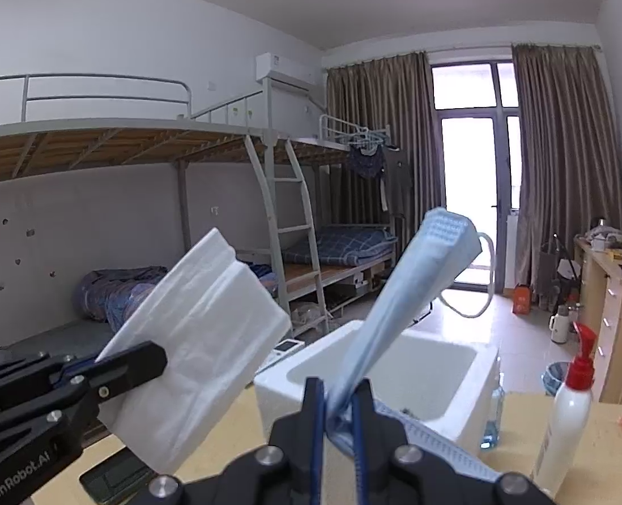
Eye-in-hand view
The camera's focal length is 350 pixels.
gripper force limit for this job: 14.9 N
depth from camera for the blue face mask at [409, 286]
Measure in meters. Reply in plain English. -> It's roughly 0.11m from the lens.
How far away does the white pump bottle at [571, 422] sit from the point where this was shot in meters? Reply in plain English. -> Its depth is about 0.21m.
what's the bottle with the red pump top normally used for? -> it's normally used for dispensing a liquid like soap or lotion by pressing the pump.
how far is the spot at pixel [324, 333] from the blue face mask at [409, 286] in real life
Measure in meters. Reply in plain English. -> Around 2.23m, point to point.
distance camera the dark phone at [115, 476]
Measure in meters. Reply in plain English. -> The dark phone at [115, 476] sits about 0.32m away.
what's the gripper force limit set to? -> the gripper force limit is 14.9 N.
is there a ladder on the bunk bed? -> yes, there's a metal ladder leading up to the top bunk.
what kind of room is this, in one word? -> bedroom
